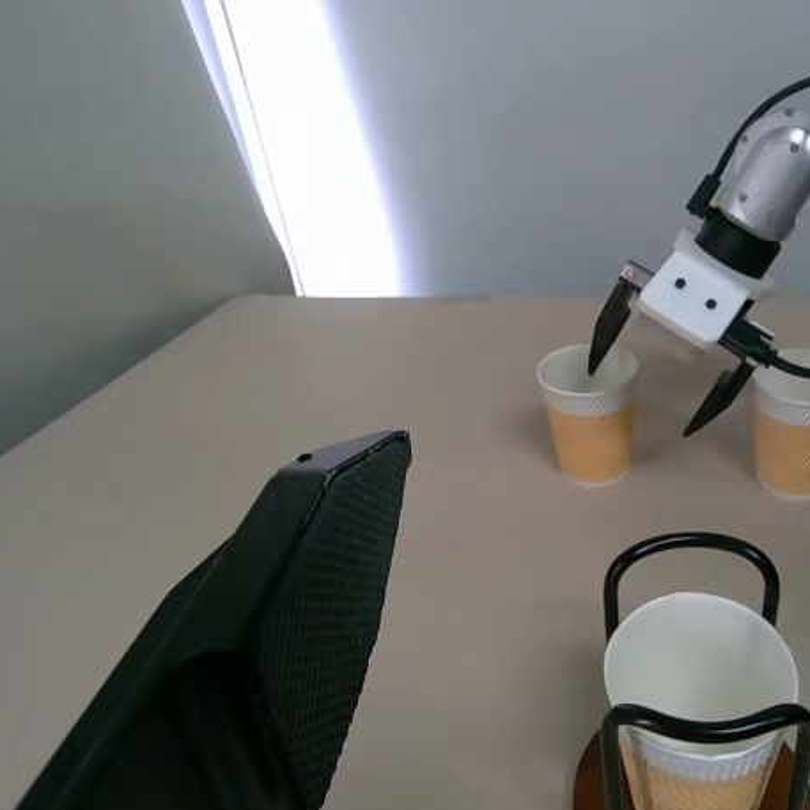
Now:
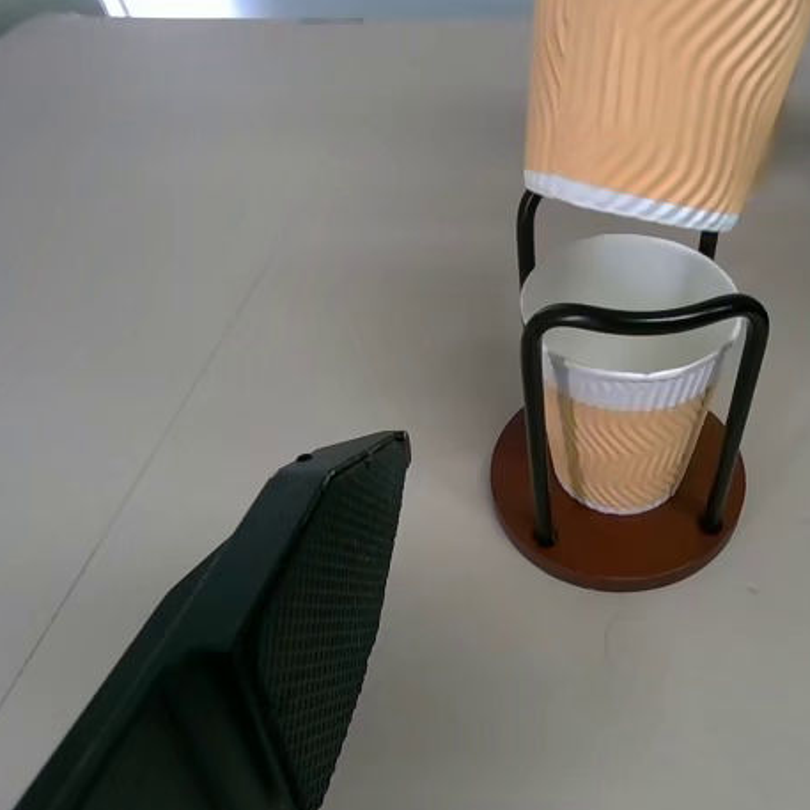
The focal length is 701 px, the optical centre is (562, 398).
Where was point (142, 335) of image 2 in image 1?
hidden
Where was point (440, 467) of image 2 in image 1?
[527, 773]
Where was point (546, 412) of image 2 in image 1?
[623, 760]
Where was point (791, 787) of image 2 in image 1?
out of view
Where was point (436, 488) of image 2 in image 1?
[523, 796]
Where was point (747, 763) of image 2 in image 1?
out of view
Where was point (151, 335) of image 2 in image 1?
hidden
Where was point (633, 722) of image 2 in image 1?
out of view
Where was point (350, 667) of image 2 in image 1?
on the gripper
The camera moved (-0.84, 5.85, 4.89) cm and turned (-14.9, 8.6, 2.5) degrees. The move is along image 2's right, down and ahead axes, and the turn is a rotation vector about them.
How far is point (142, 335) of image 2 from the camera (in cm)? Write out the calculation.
Match in image 1: hidden, so can't triangulate
Estimated depth ≈ 35.7 cm
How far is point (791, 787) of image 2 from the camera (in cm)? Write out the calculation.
Match in image 1: out of view, so can't triangulate
Estimated depth ≈ 21.5 cm
